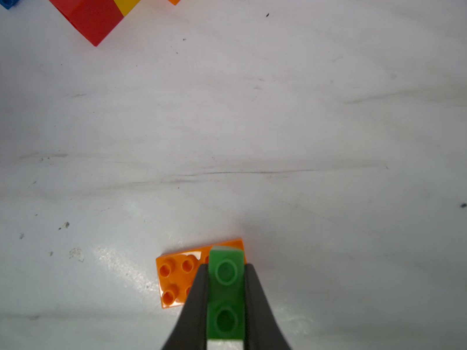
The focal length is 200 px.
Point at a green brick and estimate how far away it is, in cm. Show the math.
Position in the image: (226, 267)
Edge pixels: (208, 292), (244, 293)
Span in pixels = √((244 − 208)² + (293 − 292)²) = 36 px
Physical span ≈ 1.5 cm
Depth = focal length × physical span / span in pixels = 200 × 1.5 / 36 = 8.3 cm
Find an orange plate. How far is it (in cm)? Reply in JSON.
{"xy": [177, 265], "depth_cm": 13.8}
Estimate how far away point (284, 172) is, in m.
0.153
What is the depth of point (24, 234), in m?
0.160
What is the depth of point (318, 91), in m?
0.161
